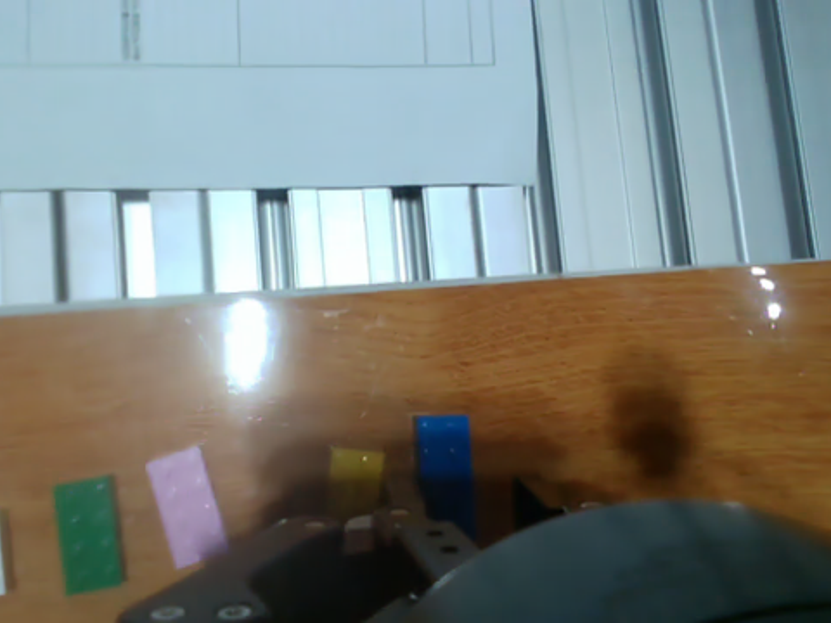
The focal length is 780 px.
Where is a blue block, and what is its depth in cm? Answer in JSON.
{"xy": [447, 485], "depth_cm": 24.0}
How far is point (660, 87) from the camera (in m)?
0.274
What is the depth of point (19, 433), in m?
0.240
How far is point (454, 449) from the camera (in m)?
0.240
